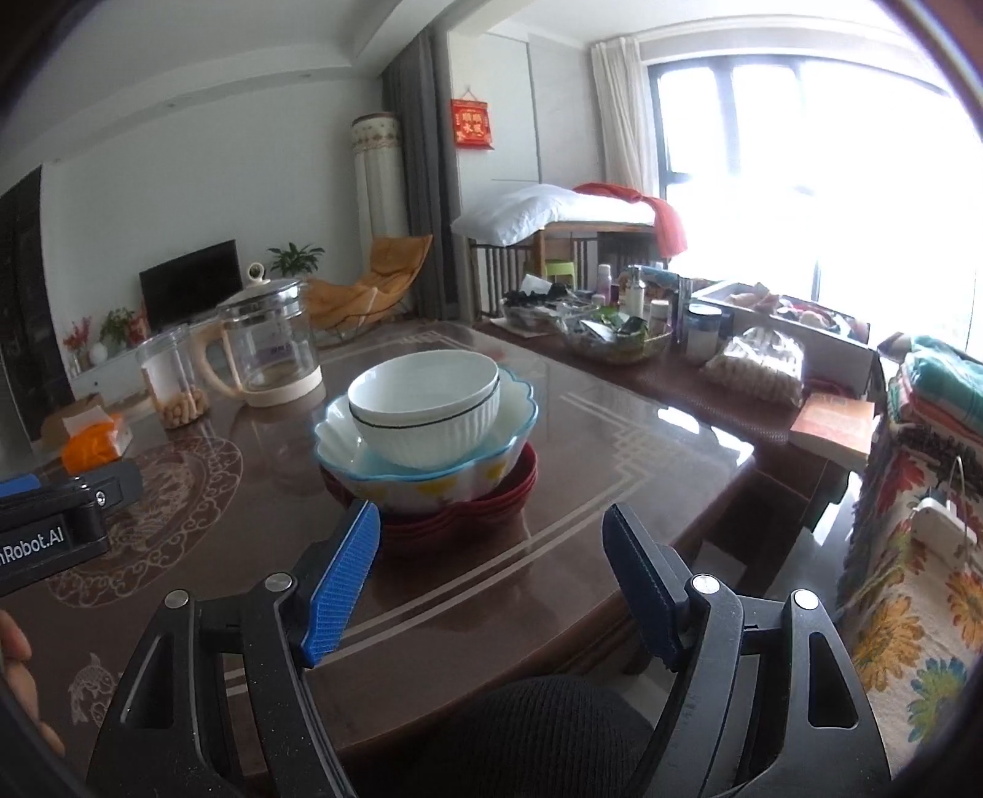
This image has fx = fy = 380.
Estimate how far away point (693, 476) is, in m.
0.320
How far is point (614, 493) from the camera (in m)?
0.314
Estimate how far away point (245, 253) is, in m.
2.330
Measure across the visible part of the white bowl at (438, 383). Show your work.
Actual size ≈ 10.0 cm
Edges: (354, 422), (499, 400)
Apparent size = sqrt((499 - 354)^2 + (422 - 400)^2) = 147 px
